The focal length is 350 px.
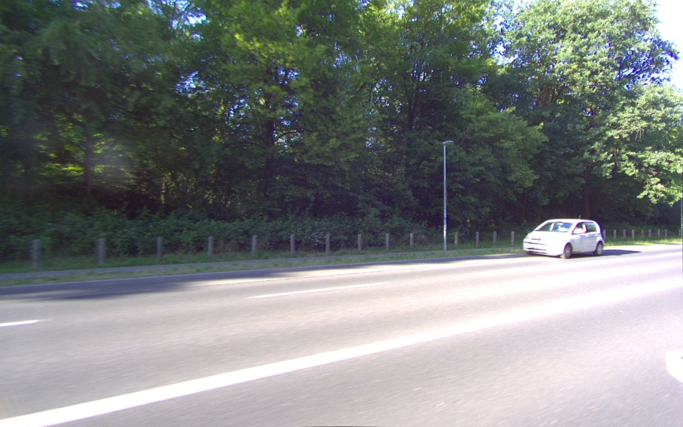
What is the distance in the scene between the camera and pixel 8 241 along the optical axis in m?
11.5

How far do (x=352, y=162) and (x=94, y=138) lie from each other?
11.4m

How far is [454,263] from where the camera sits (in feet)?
35.0

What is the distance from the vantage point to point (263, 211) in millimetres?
16513

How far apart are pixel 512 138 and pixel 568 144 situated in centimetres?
1124

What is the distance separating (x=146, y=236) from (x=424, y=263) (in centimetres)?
1015

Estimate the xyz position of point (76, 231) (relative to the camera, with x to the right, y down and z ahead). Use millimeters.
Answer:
(-9286, 512, 12140)

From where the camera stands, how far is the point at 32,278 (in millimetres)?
7948

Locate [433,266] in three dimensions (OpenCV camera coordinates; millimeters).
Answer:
(2568, 1384, 10042)

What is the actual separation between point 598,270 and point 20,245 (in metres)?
17.7

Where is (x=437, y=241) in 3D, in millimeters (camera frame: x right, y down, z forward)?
(5114, 1311, 19113)

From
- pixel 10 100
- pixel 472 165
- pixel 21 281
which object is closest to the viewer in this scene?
pixel 21 281

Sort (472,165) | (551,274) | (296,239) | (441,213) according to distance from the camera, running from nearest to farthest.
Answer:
(551,274) < (296,239) < (472,165) < (441,213)

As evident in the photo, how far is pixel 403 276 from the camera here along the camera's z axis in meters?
8.39

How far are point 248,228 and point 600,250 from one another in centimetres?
1500

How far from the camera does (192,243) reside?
44.8ft

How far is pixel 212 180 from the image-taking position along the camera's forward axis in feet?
61.0

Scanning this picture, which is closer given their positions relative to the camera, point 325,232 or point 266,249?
point 266,249

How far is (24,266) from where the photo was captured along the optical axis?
1054 centimetres

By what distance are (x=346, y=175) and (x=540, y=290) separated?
10823 mm

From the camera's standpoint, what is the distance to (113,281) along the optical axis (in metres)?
7.47

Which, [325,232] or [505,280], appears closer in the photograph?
[505,280]

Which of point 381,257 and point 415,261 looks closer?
point 415,261
